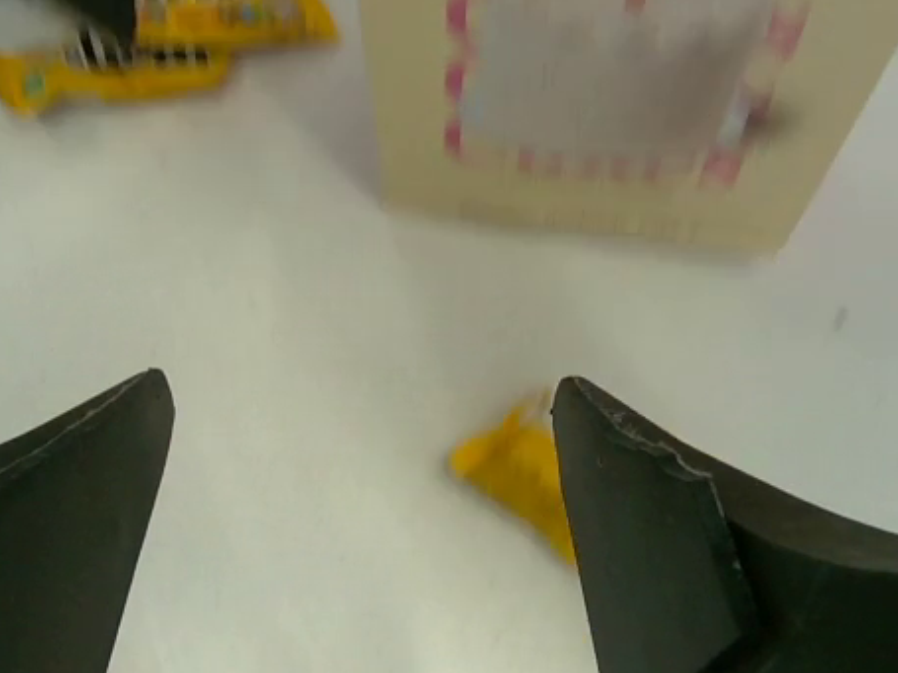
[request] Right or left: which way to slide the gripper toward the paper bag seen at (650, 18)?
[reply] right
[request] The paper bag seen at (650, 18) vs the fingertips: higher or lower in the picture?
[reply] higher
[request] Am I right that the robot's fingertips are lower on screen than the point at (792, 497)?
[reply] no
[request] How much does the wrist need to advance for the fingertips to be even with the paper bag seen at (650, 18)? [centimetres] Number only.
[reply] 18.6
